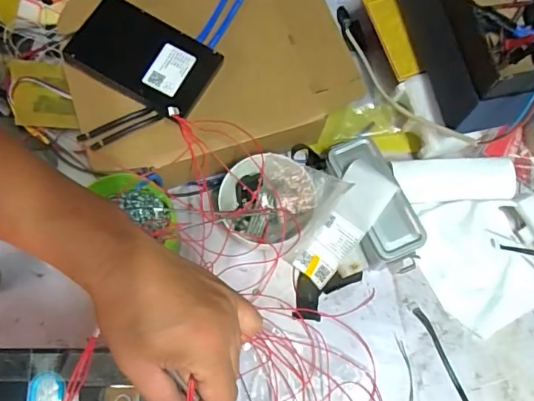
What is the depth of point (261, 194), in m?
0.53
